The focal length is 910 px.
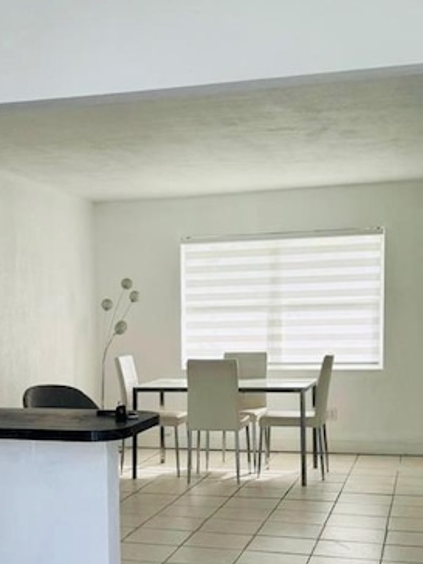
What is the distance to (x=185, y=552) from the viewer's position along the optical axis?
15.0 ft

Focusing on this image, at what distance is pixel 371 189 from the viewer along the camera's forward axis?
806 centimetres

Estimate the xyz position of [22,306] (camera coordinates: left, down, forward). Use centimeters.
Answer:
(143, 18, 678)

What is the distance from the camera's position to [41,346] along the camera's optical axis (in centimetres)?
711

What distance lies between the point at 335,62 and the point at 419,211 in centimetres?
528

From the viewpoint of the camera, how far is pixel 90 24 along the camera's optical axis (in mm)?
3042

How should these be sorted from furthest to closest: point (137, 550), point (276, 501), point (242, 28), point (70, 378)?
point (70, 378)
point (276, 501)
point (137, 550)
point (242, 28)

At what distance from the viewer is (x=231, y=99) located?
187 inches

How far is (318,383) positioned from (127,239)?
8.27ft

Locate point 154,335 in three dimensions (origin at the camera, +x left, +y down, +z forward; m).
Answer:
(0.54, 0.50, 8.46)

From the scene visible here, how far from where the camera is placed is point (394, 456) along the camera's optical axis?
7891mm

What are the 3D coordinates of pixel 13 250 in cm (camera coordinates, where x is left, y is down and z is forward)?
(146, -23, 665)

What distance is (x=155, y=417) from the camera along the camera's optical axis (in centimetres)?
313

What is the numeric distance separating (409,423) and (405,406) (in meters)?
0.15

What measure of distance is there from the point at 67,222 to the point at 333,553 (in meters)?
4.26

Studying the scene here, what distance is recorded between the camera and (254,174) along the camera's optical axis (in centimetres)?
730

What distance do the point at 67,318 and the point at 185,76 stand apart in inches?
198

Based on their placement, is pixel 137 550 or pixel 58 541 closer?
pixel 58 541

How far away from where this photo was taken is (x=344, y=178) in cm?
776

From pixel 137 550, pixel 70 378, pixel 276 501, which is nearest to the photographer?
pixel 137 550

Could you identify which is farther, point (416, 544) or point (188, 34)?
point (416, 544)

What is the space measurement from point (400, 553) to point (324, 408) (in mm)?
2481

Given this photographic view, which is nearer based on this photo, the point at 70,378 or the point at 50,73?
the point at 50,73
